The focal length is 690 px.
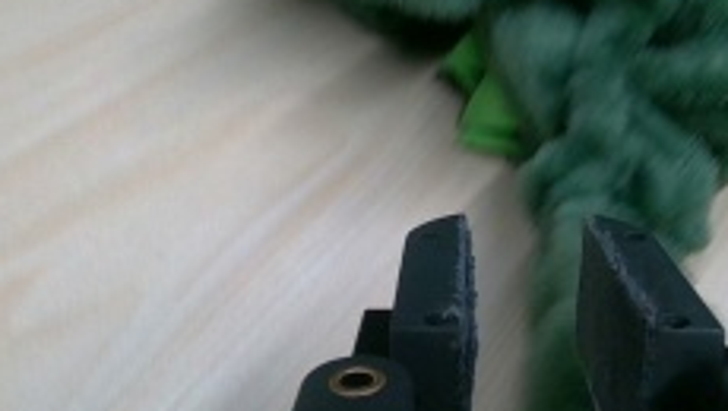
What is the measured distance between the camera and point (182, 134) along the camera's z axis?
0.205 m

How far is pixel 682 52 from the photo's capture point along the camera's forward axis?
0.582 feet

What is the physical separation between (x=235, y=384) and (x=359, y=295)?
0.120ft

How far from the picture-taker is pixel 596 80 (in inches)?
7.08

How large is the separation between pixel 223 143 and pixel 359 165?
0.127ft

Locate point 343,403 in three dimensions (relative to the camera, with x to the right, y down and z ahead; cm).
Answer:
(-0.2, 2.0, 6.8)

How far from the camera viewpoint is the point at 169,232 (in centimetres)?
18.5

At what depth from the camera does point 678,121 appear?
0.178 m

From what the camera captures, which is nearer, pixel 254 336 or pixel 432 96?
pixel 254 336

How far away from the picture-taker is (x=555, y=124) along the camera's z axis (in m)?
0.189

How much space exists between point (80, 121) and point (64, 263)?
1.84 inches

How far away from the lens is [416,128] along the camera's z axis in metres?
0.213

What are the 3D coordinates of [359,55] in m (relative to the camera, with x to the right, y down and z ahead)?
(-0.001, -0.049, 0.231)

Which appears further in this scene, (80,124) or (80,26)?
(80,26)

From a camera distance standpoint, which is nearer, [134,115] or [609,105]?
[609,105]

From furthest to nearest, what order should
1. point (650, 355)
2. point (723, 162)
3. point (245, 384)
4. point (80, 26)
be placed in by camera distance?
point (80, 26) → point (723, 162) → point (245, 384) → point (650, 355)

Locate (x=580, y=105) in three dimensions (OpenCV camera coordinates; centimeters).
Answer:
(5.8, -2.7, 17.9)

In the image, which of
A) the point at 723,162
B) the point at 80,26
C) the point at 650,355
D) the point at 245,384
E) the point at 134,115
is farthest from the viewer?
the point at 80,26

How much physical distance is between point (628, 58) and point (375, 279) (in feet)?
0.303

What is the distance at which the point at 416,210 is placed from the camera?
0.637ft

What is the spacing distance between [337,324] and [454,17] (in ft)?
0.329

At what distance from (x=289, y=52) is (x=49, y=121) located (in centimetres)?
7.2

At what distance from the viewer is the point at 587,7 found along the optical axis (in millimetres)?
196
